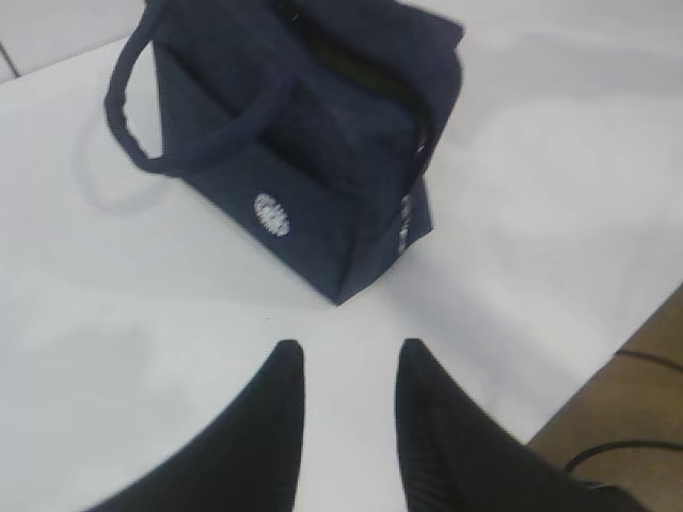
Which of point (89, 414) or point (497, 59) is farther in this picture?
point (497, 59)

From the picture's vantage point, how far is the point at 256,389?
3.67 inches

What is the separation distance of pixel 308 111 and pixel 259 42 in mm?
48

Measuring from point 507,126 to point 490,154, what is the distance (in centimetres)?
4.7

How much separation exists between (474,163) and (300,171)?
240 millimetres

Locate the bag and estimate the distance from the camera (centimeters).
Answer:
(310,181), 30.8 centimeters

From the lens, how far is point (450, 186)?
0.47 meters

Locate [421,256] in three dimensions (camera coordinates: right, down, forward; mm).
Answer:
(65, 14, 426)

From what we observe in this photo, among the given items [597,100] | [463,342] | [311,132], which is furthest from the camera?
[597,100]

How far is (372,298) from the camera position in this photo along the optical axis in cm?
40.1

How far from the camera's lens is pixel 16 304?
1.265 ft

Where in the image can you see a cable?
(634, 444)

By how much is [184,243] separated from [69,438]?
158mm

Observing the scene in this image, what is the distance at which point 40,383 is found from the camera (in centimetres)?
35.3

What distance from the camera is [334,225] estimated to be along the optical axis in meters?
0.32

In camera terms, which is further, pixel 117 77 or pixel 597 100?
pixel 597 100

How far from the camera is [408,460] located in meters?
0.10

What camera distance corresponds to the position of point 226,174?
37.4 centimetres

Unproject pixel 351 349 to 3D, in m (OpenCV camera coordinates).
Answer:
(0.008, 0.079, 0.376)
